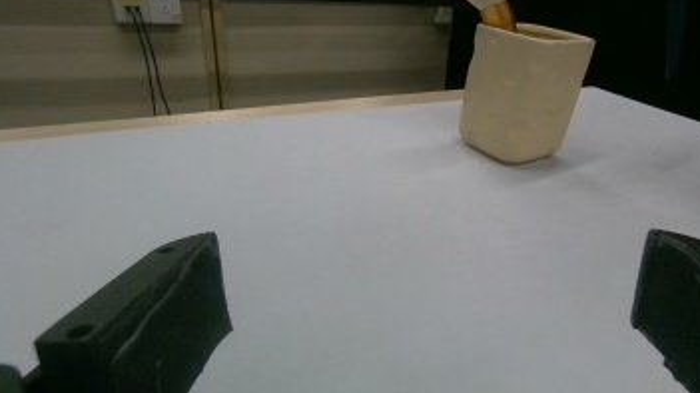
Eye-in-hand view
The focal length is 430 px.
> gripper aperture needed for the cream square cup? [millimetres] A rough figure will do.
97mm
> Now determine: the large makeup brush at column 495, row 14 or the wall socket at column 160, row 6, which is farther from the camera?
The wall socket
